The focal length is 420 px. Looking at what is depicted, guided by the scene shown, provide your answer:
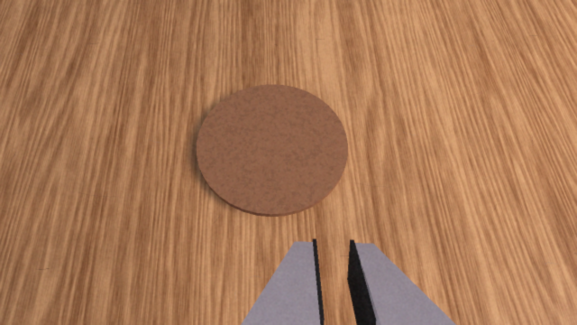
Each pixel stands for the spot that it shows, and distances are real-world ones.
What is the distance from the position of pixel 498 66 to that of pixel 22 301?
0.328 meters

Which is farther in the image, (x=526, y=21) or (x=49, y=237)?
(x=526, y=21)

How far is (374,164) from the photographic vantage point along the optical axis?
0.259 metres

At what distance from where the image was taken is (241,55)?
0.981 feet

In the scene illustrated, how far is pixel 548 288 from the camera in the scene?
225 mm

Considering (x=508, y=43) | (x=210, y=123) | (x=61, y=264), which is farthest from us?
(x=508, y=43)

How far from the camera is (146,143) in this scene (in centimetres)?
26.1

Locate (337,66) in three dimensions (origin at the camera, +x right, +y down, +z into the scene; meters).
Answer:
(0.034, -0.067, 0.297)

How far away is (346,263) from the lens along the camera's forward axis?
0.229 meters

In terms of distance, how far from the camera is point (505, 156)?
0.264 metres

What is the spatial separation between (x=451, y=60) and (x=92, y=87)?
0.249 meters

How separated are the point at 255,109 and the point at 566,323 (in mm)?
208

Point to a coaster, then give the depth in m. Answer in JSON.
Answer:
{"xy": [271, 150], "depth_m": 0.257}

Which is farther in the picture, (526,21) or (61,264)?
(526,21)

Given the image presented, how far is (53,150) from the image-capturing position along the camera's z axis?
0.844ft

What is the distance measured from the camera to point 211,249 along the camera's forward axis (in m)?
0.230

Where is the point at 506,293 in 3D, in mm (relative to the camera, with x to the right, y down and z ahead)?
(115, 69, 223)
